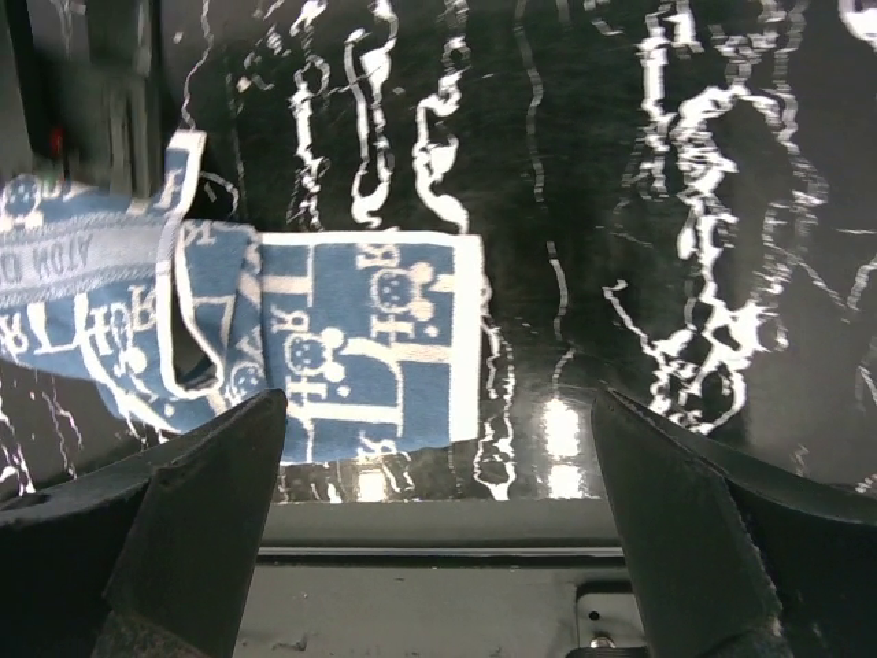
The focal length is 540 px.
How far are the fingers' ends from the patterned towel @ [187, 315]? It measures 185mm.
